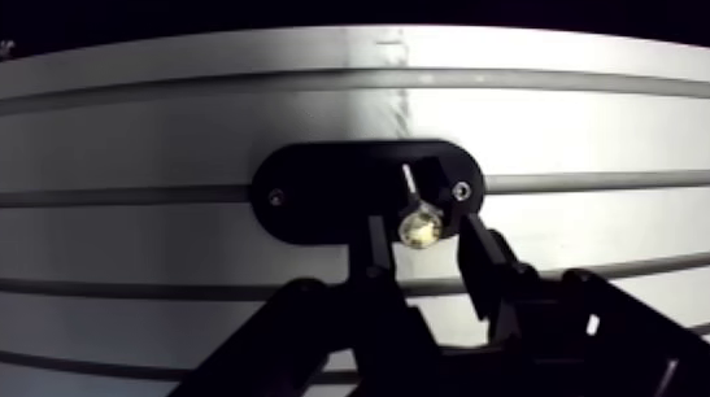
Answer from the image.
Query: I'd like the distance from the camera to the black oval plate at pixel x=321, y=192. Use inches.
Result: 8.5
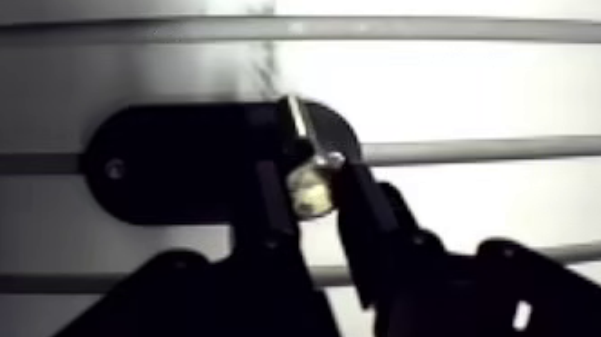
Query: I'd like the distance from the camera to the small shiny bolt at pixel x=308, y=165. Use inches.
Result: 7.1
